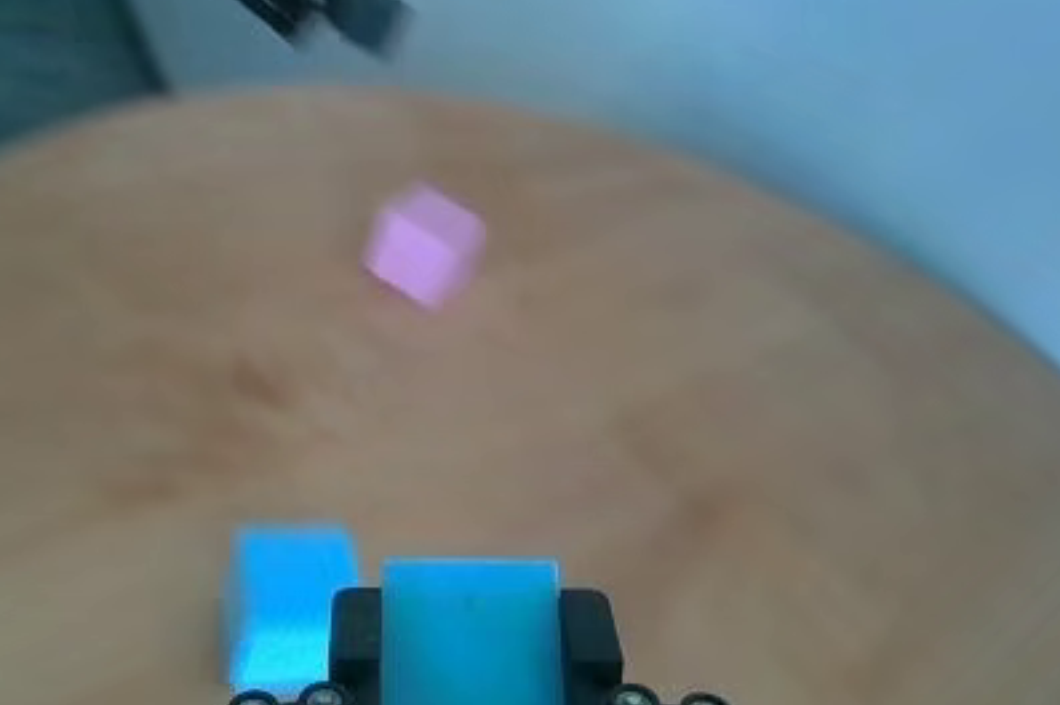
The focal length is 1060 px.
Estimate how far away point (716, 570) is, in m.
0.357
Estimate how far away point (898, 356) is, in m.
0.497
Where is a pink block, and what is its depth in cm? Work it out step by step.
Position in the image: (428, 241)
Endpoints: (398, 290), (450, 200)
Span in pixels = √((450 − 398)² + (290 − 200)²) = 104 px
Actual span ≈ 4.2 cm
Distance from the camera = focal length × actual span ÷ span in pixels = 1060 × 4.2 ÷ 104 = 42.8 cm
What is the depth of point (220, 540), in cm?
30.9
